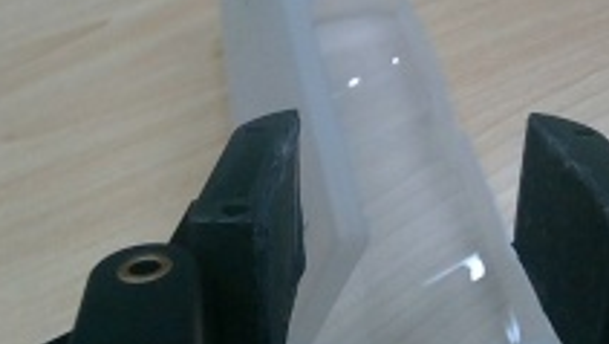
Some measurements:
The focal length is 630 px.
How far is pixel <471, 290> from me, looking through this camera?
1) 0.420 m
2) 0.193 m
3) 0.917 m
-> 2
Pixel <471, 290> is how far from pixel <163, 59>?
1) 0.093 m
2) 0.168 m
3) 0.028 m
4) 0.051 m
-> 2
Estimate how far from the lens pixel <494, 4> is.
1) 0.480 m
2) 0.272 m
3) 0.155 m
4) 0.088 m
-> 2
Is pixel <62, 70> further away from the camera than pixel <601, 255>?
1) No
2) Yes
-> 2
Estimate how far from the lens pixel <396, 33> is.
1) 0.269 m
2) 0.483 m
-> 1
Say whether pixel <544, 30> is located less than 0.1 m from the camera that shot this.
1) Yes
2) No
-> 2
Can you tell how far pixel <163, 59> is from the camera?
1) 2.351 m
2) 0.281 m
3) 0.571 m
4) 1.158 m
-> 2
